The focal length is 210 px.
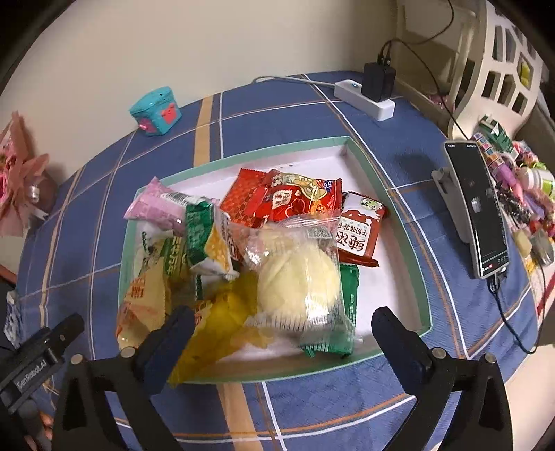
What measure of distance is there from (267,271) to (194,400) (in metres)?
0.152

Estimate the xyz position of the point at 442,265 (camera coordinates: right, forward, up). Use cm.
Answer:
(17.1, 17.8, -2.3)

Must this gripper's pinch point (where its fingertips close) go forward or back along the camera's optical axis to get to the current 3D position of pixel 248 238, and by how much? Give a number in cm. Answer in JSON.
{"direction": "forward", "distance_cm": 2.0}

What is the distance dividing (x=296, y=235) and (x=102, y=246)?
301 mm

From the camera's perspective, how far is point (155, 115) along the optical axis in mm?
297

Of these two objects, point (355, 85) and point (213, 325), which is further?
point (355, 85)

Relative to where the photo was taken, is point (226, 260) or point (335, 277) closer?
point (335, 277)

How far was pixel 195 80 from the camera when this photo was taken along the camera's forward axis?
1.138 feet

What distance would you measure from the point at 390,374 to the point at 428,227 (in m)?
0.161

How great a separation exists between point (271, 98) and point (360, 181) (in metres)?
0.261

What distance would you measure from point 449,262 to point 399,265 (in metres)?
0.071

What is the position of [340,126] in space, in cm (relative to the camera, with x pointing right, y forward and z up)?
(9.1, 28.2, 18.1)

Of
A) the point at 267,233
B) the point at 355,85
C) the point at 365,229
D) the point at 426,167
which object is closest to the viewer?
the point at 267,233

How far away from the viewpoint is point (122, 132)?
0.379m

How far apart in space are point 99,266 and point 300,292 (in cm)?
30.0

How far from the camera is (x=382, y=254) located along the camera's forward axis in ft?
0.628

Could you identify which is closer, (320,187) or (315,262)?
(315,262)

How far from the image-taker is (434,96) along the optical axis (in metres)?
0.358

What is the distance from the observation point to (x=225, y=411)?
14.6cm

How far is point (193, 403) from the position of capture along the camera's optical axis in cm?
15.0

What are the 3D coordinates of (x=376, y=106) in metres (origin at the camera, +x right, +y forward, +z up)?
(0.156, 0.270, 0.225)

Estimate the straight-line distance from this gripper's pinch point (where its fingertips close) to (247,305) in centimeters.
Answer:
4.2

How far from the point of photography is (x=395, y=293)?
0.174 m

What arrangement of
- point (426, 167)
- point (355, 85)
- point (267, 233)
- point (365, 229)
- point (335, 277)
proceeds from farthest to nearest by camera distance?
point (355, 85) → point (426, 167) → point (365, 229) → point (267, 233) → point (335, 277)

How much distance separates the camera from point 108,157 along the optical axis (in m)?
0.357

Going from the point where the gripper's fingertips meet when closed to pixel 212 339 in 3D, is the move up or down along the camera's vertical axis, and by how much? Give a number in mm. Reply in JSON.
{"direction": "down", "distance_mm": 31}

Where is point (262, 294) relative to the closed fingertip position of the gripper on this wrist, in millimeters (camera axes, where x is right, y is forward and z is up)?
(-13, 3, 5)
